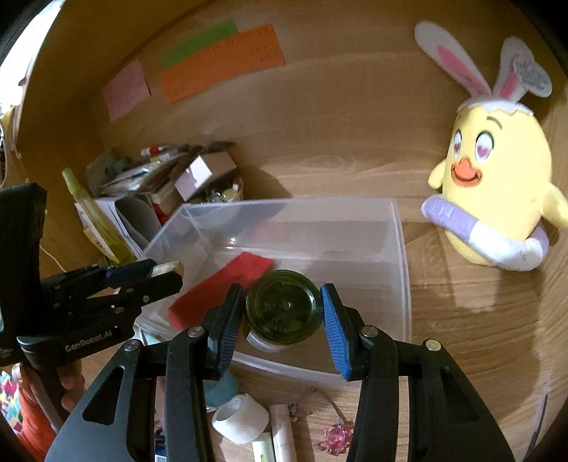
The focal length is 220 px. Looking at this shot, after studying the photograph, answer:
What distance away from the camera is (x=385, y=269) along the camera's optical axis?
0.217 m

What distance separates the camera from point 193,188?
0.296 m

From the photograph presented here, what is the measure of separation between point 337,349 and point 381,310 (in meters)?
0.131

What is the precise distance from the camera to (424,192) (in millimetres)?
273

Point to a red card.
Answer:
(227, 280)

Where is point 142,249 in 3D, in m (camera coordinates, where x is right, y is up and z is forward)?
(-0.215, -0.020, 0.296)

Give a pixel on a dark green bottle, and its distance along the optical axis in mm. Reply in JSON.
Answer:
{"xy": [282, 307], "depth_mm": 116}

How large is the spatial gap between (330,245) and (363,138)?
151 millimetres

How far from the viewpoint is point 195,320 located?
18.9 centimetres

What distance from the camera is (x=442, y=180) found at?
0.741 feet

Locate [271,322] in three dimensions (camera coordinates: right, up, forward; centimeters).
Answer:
(-0.4, -4.6, 11.3)

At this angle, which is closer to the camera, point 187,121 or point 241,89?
point 241,89

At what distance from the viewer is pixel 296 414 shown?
134mm

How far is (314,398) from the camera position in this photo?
0.464 feet

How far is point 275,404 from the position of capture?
14.4 centimetres

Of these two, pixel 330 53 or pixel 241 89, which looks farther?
pixel 241 89

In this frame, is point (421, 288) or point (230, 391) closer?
point (230, 391)

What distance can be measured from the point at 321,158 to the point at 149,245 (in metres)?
0.255

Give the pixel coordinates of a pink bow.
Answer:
[336, 439]

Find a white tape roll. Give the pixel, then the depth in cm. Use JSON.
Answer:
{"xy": [239, 419], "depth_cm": 11.1}

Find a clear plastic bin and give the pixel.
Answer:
(401, 248)

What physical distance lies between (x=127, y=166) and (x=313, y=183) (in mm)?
401
